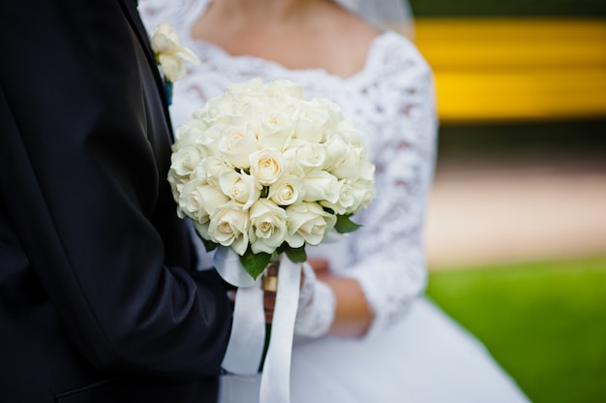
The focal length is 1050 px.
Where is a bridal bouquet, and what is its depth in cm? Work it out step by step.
Location: (269, 171)
Opposite edges: (170, 168), (372, 175)
Size in pixels = sqrt((372 - 170)^2 + (175 - 168)^2) = 202 px
Real size: about 20.5 cm
Distance = focal length * real size / size in pixels = 1050 * 20.5 / 202 = 106.6 cm
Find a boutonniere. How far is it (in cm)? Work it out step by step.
Location: (170, 55)
Opposite edges: (164, 22), (170, 103)
Size in pixels = sqrt((170 - 164)^2 + (103 - 22)^2) = 81 px
Real size: about 9.0 cm
Distance = focal length * real size / size in pixels = 1050 * 9.0 / 81 = 116.7 cm
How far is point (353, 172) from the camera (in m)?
1.102
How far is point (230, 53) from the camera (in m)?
1.494
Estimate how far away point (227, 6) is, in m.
1.555
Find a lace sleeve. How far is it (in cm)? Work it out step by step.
Location: (398, 189)
Opposite edges: (383, 325), (409, 44)
Size in pixels = sqrt((409 - 383)^2 + (325 - 44)^2) = 282 px
Real size: about 39.6 cm
Distance = focal length * real size / size in pixels = 1050 * 39.6 / 282 = 147.4 cm
